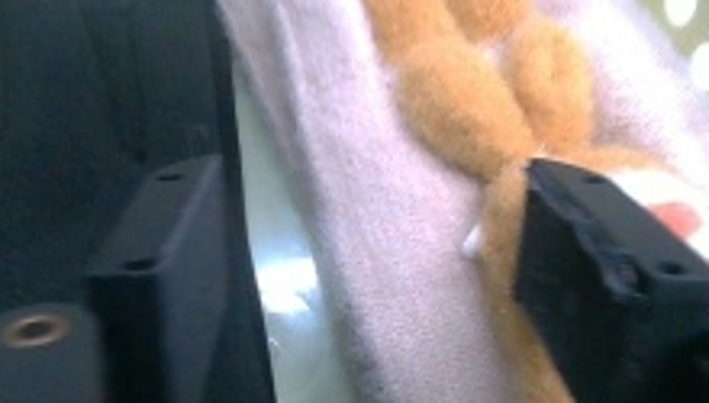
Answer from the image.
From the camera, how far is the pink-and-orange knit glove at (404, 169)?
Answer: 128 millimetres
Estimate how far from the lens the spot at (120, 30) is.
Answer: 145 millimetres
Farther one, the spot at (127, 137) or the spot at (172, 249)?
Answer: the spot at (127, 137)
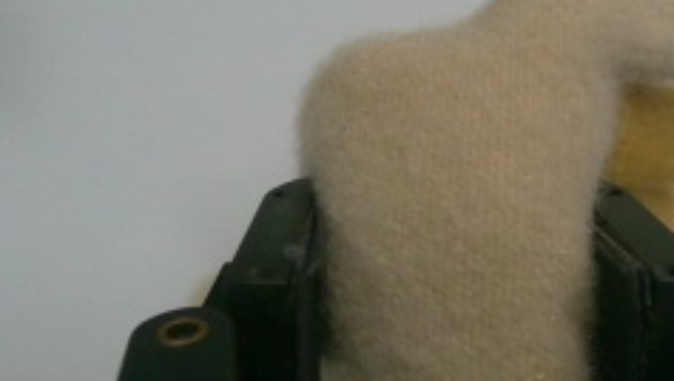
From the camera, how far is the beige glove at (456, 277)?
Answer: 76 millimetres
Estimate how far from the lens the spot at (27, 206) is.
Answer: 191 millimetres
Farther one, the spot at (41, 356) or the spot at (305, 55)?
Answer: the spot at (305, 55)
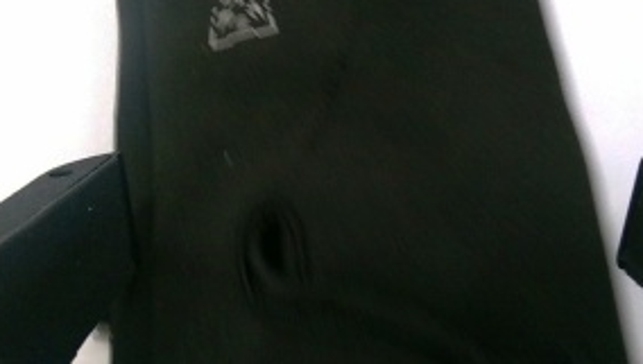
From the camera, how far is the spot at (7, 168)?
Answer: 130 millimetres
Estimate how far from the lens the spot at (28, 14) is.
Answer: 147 millimetres
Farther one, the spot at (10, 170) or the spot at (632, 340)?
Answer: the spot at (10, 170)
